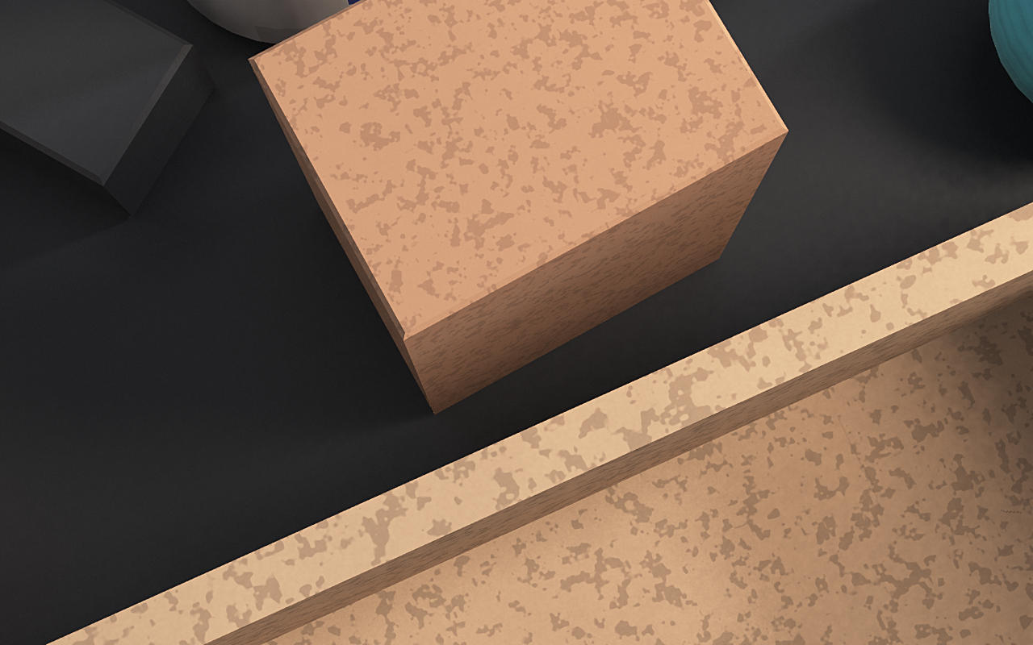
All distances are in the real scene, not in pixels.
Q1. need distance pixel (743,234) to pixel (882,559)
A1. About 7.3 cm.

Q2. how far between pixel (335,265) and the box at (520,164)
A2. My estimate is 10.0 cm.

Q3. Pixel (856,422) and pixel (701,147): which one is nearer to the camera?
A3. Going with pixel (701,147).

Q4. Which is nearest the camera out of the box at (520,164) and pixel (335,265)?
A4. The nearer one is the box at (520,164).

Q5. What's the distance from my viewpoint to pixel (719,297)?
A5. That's 33.8 cm.

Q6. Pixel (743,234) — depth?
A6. I'd estimate 34.1 cm.

